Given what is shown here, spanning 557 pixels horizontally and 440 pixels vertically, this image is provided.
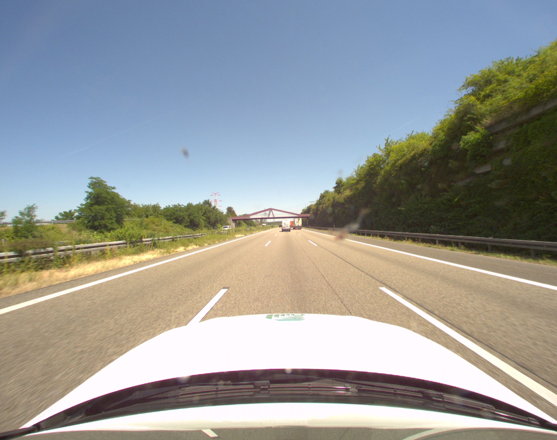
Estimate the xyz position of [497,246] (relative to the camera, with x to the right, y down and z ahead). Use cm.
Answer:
(1178, 141, 1272)

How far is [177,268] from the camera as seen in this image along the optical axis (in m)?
8.63

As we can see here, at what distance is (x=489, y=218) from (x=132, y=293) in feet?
59.9

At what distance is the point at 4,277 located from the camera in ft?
20.9

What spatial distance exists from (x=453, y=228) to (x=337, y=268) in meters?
13.8

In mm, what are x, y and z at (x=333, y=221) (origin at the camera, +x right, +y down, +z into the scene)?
(13985, 430, 60955)

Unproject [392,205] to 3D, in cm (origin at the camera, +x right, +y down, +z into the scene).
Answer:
(1369, -172, 2854)

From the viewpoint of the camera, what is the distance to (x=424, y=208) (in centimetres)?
2082

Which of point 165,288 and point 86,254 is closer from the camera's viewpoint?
point 165,288

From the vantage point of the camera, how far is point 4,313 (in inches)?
169

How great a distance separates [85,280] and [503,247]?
18052 millimetres

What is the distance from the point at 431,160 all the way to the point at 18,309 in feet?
86.2

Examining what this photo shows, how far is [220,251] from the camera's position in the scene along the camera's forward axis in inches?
568

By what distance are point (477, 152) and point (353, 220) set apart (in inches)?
960

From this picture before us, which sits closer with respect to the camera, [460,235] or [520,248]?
[520,248]

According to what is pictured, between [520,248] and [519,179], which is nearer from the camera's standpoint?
[520,248]

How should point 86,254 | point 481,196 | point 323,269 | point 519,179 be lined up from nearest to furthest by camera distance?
1. point 323,269
2. point 86,254
3. point 519,179
4. point 481,196

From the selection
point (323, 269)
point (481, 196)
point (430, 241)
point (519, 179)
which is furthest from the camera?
point (430, 241)

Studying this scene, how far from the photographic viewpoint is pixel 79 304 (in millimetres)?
4788

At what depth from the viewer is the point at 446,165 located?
19.5m

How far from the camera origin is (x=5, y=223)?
35973 millimetres

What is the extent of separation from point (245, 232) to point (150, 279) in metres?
36.0

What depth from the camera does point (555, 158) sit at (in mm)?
11346
